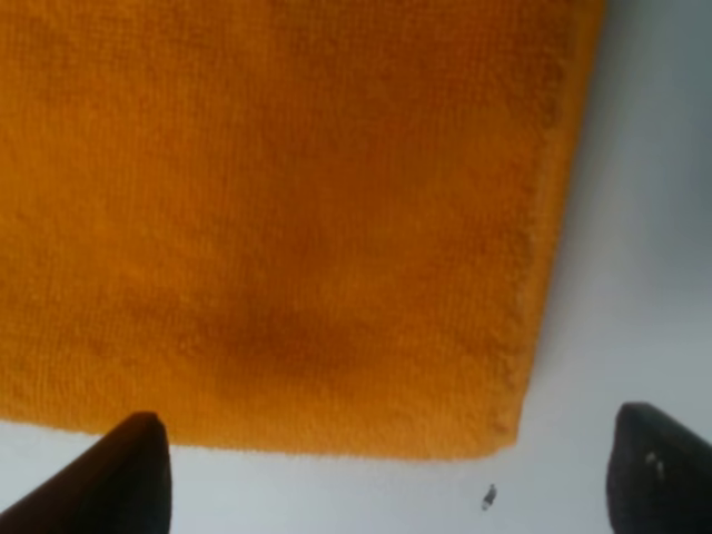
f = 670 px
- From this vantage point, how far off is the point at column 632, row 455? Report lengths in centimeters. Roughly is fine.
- approximately 10 cm
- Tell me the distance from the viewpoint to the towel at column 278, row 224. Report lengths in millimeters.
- approximately 141 mm
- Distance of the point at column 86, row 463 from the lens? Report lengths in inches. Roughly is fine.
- approximately 4 in
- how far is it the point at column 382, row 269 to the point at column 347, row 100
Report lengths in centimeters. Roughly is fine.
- approximately 3 cm
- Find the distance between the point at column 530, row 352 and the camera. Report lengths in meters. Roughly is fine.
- approximately 0.14 m
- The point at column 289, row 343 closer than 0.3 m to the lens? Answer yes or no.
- yes
